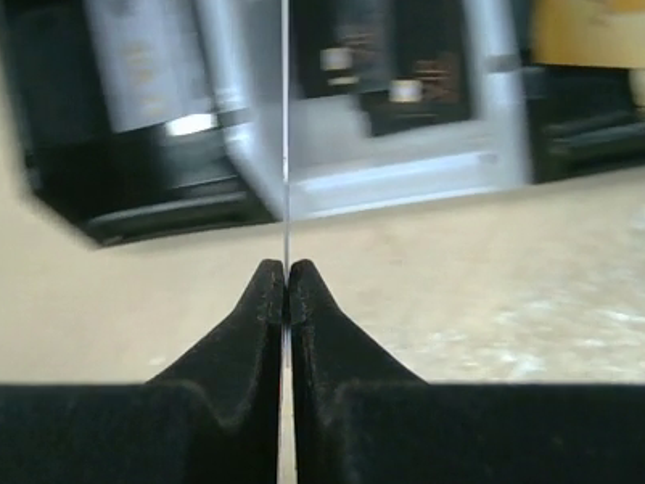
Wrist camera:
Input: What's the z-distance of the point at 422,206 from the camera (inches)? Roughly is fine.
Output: ~13 in
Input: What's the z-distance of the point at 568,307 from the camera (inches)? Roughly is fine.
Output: ~13 in
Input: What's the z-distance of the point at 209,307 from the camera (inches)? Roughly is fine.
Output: ~15 in
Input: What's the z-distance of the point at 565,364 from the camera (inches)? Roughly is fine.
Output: ~13 in
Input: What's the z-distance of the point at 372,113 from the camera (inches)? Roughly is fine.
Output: ~13 in
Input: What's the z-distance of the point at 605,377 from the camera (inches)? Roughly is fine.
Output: ~13 in
